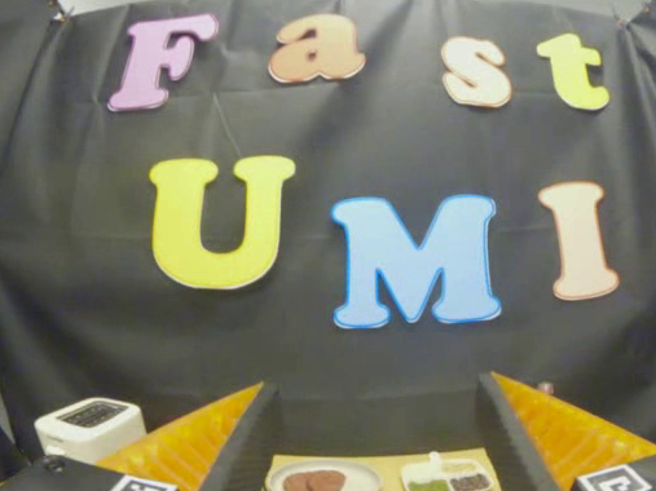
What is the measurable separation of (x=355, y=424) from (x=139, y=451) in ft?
2.869

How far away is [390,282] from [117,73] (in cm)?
102.3

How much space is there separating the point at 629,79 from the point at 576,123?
26.5 centimetres

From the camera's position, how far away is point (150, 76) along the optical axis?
101.5cm

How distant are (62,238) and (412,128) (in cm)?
95.9

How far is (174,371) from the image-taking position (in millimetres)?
900

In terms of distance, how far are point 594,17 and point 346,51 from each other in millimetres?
884

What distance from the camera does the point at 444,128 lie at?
95.7cm

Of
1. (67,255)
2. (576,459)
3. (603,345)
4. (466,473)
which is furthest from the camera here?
(67,255)

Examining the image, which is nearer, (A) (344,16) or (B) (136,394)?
(B) (136,394)

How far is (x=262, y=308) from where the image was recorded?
0.917 meters

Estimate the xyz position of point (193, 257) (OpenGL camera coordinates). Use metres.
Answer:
(-0.313, -0.037, -0.927)

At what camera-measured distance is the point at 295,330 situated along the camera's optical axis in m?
0.908

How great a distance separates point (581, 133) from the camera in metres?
0.919

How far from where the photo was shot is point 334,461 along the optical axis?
0.788 meters

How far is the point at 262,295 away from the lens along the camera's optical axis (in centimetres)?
92.1

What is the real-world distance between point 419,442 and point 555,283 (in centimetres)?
52.6

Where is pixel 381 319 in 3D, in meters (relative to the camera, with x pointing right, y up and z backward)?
(0.115, -0.189, -0.899)

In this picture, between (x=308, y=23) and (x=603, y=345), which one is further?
(x=308, y=23)

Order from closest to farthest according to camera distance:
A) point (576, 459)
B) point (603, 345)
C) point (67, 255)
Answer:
point (576, 459), point (603, 345), point (67, 255)

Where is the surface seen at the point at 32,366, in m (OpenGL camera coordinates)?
(-0.810, -0.399, -0.876)

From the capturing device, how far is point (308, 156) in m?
0.962

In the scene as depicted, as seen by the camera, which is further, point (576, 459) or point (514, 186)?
point (514, 186)
